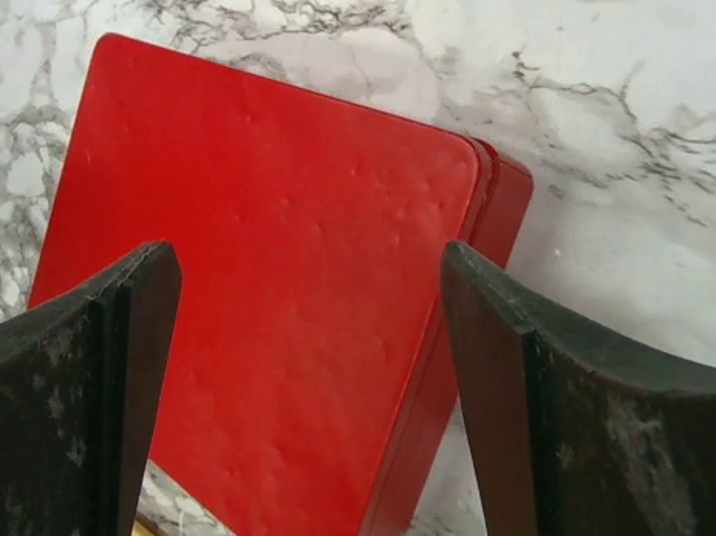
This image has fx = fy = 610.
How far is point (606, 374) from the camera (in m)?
0.07
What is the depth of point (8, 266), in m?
0.51
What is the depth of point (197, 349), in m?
0.29
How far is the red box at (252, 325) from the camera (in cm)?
27.7
